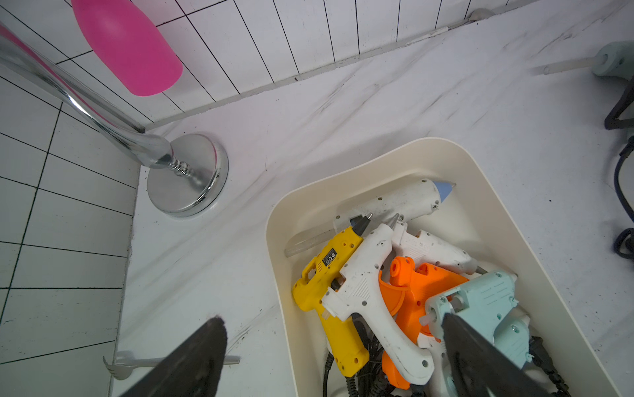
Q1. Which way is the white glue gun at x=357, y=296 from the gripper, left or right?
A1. right

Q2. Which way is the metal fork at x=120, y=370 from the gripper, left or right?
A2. left

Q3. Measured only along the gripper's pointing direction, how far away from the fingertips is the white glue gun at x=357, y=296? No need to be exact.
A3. 9 cm

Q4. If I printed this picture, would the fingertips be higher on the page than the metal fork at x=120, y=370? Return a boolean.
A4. true

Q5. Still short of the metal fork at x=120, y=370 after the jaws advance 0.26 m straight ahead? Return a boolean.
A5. false

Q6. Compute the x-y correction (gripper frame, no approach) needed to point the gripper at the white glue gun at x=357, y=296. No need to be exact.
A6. right 3 cm and down 8 cm

